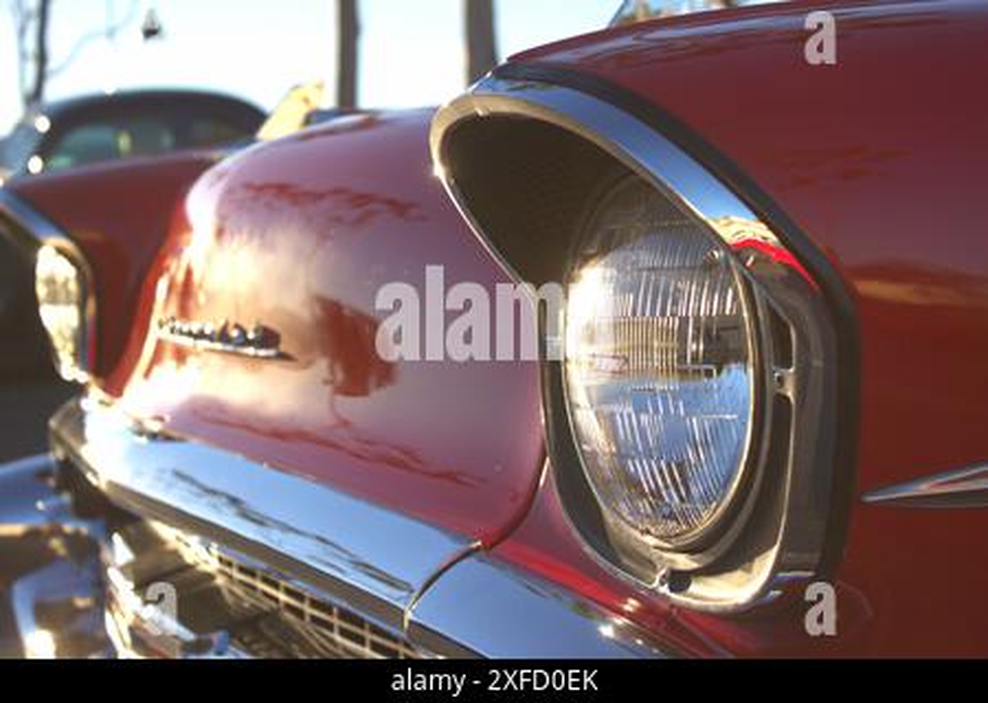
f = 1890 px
The headlight lens located at (657, 367) and the red hood located at (326, 319) are 34.2 cm apart.
Between the chrome headlight bezel located at (771, 273) and the chrome trim strip located at (341, 550), the distance is 38.4 cm.
The length of the headlight lens located at (657, 367) is about 18.8 cm.
